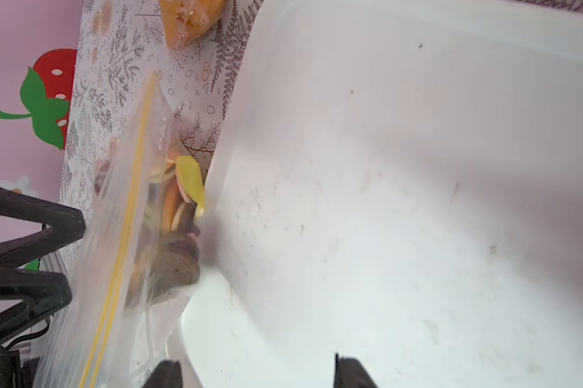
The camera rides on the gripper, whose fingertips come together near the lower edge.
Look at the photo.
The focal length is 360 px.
Query: Does the white plastic tray at x=491, y=184 lie left or right of the jaws?
Options: right | left
Result: right
Query: How far must I push the gripper forward so the fingertips line up with the white plastic tray at x=491, y=184?
Options: 24 mm | 50 mm | 5 mm | 11 mm
Result: 50 mm
Query: Gripper vs the white plastic tray at x=491, y=184 in the camera picture: move up or move down to point straight at it?
Options: up | down
Result: up
